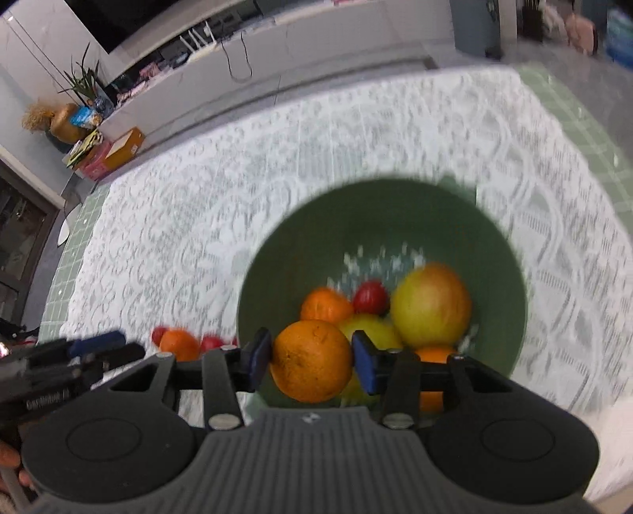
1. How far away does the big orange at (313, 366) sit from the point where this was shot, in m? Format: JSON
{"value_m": 0.129}
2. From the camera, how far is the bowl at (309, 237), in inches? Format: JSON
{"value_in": 10.0}
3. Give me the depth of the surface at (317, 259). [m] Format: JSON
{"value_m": 0.269}
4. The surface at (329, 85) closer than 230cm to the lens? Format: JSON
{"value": true}
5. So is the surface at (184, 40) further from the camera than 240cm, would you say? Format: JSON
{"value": false}
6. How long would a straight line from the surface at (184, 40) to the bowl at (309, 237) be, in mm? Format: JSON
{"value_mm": 1921}
